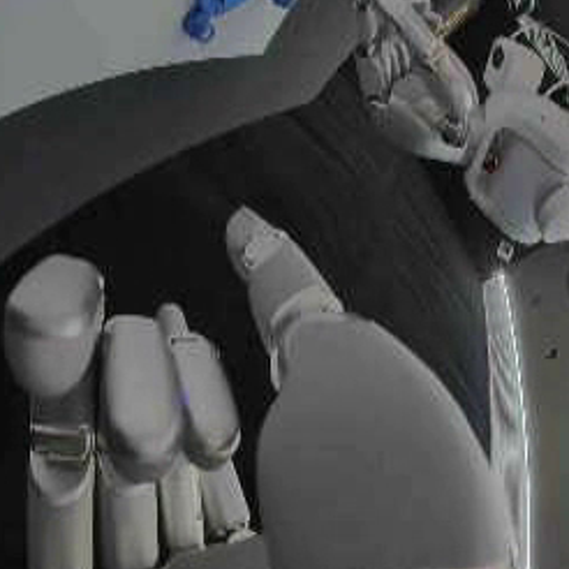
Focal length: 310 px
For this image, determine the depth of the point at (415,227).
1841 mm.
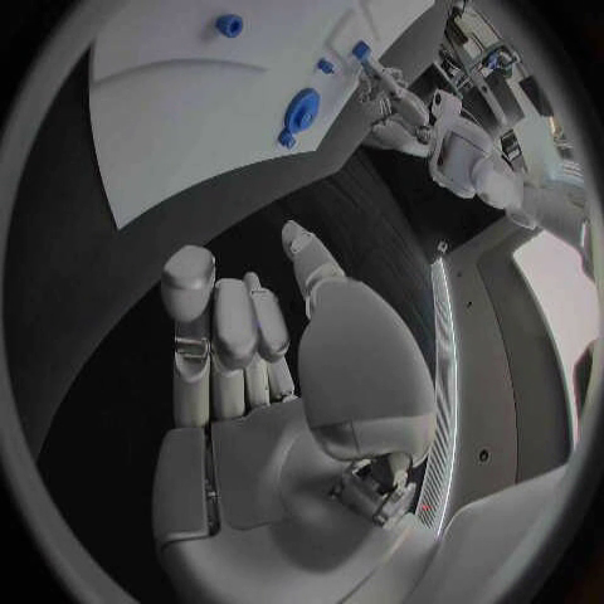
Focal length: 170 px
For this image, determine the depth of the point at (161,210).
145 mm.
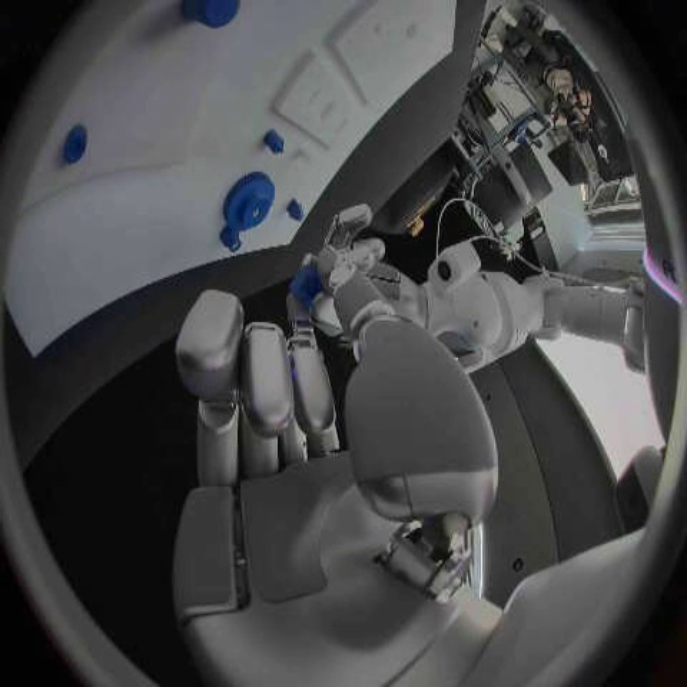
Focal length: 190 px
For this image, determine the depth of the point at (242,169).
140 mm.
